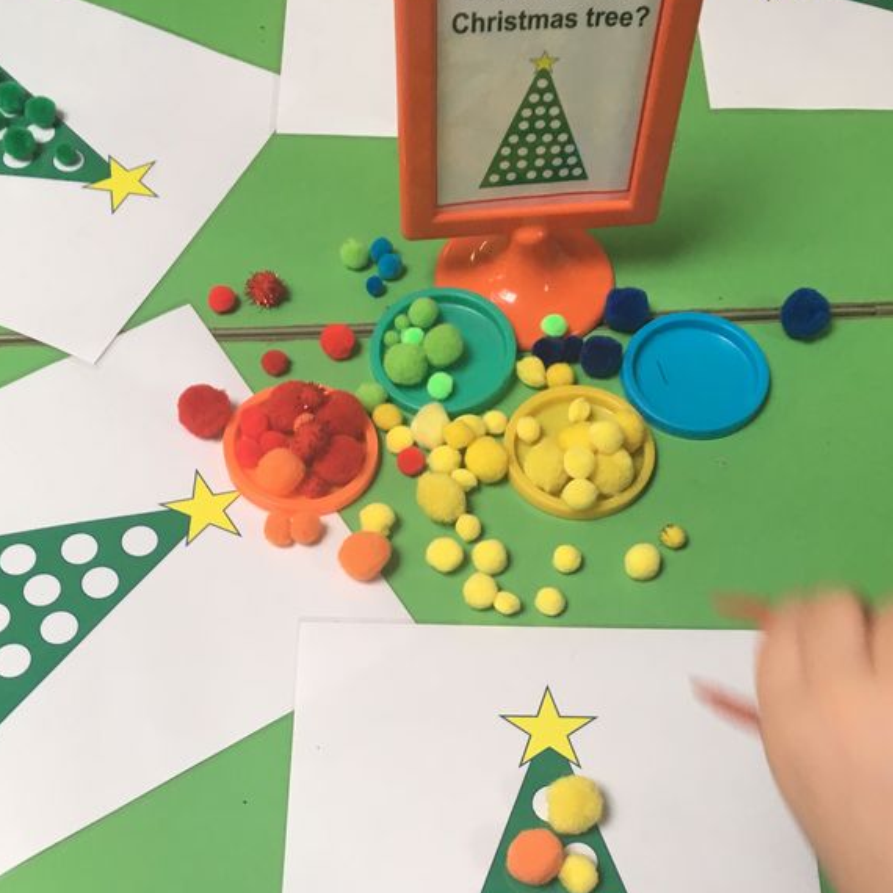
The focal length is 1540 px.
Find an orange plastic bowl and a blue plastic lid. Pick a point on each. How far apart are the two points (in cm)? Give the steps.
Orange plastic bowl: at (296, 498), depth ≈ 74.6 cm
Blue plastic lid: at (694, 375), depth ≈ 78.1 cm
Offset in the image plane ≈ 20.8 cm
Depth offset = 78.1 - 74.6 = 3.5 cm
Distance = √(offset in the image plane² + depth offset²) = √(20.8² + 3.5²) = 21.1 cm
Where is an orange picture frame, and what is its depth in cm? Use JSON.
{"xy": [665, 35], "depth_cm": 67.3}
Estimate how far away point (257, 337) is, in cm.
79.0
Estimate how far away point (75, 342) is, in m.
0.791
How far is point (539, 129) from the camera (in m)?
0.700
